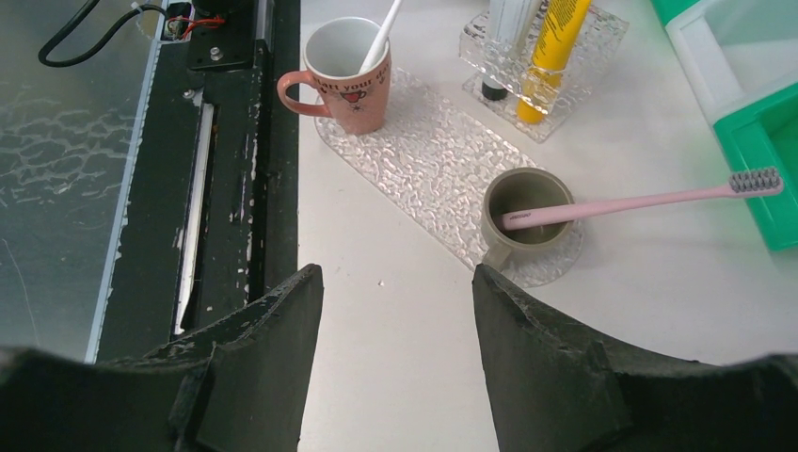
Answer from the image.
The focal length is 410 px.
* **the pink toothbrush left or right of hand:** Right.
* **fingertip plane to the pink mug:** 205 mm.
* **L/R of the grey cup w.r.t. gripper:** Right.
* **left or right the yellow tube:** Right.
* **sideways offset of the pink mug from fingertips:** Left 37 mm.
